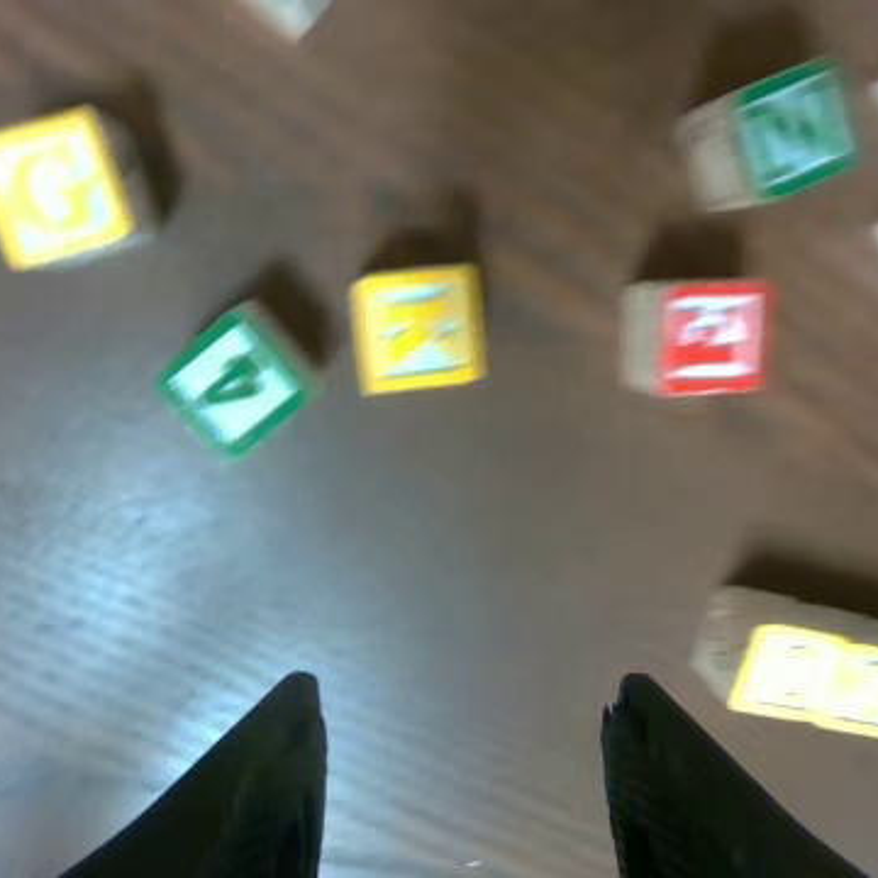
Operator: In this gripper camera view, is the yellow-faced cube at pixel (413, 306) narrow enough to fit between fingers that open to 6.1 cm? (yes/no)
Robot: yes
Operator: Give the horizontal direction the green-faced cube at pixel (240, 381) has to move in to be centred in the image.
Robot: right
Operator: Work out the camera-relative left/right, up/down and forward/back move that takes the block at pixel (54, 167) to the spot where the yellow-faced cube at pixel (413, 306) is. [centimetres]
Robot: right: 8.4 cm, down: 3.0 cm and forward: 1.8 cm
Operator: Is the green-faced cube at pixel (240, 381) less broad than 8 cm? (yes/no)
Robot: yes
